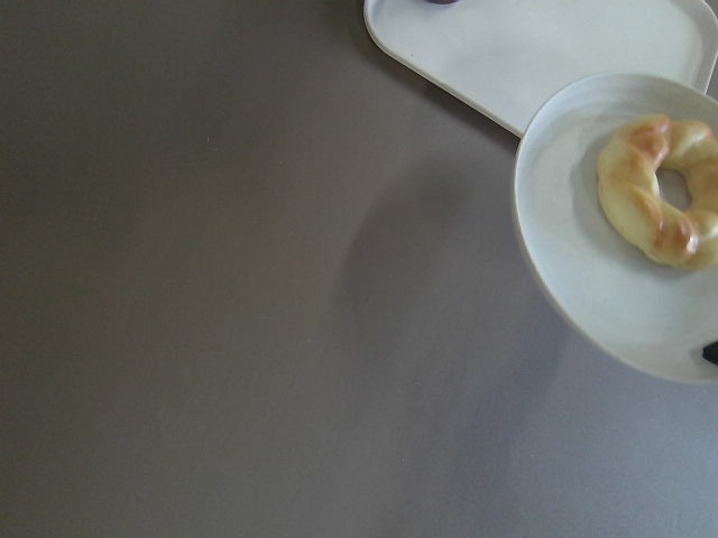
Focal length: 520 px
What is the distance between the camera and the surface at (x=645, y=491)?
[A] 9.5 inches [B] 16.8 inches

[B]

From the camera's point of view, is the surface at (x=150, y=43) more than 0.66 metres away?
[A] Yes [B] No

[B]

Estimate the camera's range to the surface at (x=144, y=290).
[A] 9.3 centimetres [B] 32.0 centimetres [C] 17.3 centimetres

[B]

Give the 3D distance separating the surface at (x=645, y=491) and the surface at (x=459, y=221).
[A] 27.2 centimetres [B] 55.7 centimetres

[A]

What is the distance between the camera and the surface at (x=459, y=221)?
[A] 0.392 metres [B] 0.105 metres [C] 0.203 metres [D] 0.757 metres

[A]

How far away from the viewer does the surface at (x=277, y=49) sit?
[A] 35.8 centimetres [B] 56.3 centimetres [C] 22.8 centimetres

[A]

